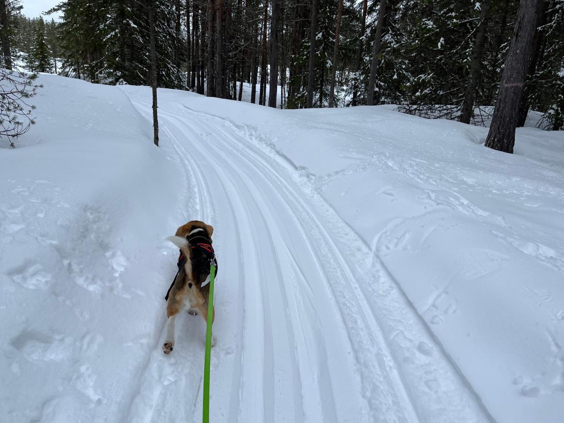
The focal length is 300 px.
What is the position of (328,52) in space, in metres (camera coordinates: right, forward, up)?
(3.26, 21.20, 11.08)

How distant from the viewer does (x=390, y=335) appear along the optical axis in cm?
310

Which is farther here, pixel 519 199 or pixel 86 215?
pixel 519 199

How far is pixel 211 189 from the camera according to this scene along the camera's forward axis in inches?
263

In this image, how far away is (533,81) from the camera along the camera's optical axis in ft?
39.0

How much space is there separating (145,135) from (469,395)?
32.3 ft

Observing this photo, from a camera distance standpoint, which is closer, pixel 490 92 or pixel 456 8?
pixel 456 8

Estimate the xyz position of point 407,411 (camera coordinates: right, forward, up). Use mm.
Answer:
(1015, 2393, -1624)

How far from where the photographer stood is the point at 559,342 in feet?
8.30

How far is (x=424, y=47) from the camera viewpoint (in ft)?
44.1

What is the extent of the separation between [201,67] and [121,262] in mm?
29718

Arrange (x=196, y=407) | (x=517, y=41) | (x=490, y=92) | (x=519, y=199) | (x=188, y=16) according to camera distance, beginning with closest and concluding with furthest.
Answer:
(x=196, y=407)
(x=519, y=199)
(x=517, y=41)
(x=490, y=92)
(x=188, y=16)

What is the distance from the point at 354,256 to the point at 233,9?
23.7 metres

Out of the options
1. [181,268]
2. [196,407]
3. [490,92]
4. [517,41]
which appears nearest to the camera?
[196,407]

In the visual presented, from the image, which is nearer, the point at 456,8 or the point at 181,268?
the point at 181,268

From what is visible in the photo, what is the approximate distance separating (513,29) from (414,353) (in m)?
9.78

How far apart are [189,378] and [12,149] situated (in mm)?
5521

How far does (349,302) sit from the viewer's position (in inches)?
139

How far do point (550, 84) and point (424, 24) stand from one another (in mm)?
5776

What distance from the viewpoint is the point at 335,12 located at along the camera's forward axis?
67.5 ft

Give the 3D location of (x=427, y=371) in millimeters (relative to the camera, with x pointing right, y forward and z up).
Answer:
(1350, 2726, -1480)

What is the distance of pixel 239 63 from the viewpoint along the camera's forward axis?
29780 millimetres

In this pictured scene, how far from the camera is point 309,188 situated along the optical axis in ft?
22.7
